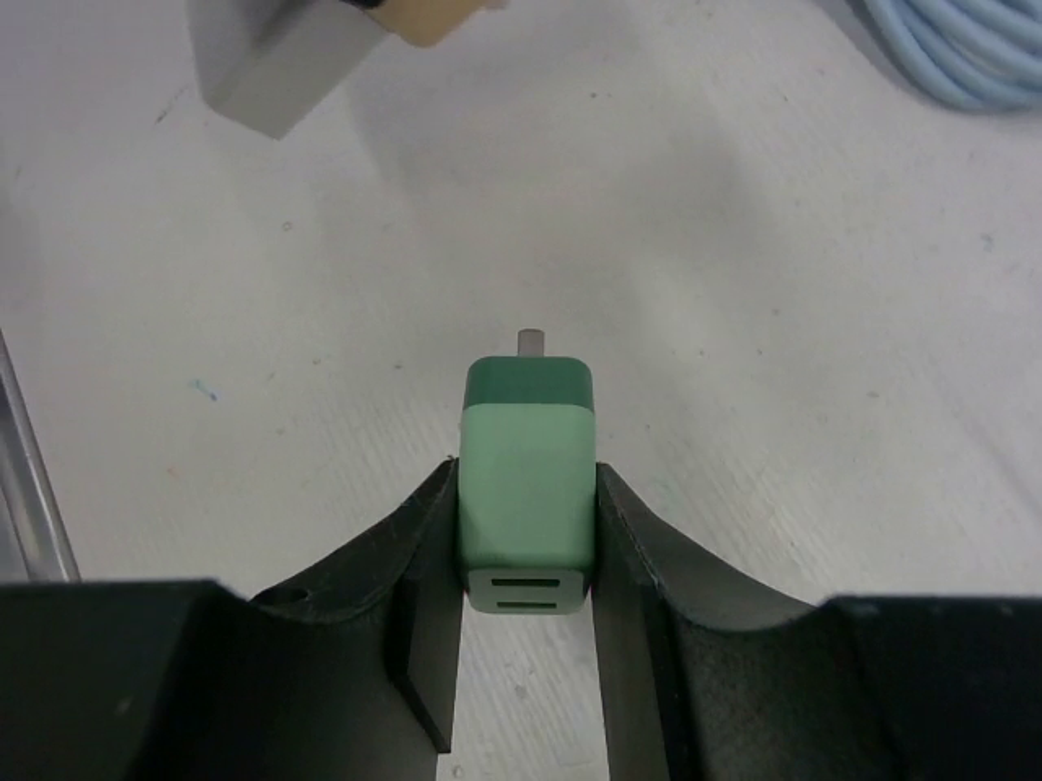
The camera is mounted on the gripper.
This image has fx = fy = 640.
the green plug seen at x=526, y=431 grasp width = 0.025 meters
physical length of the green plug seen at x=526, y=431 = 0.065 meters
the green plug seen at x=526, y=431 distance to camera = 0.122 meters
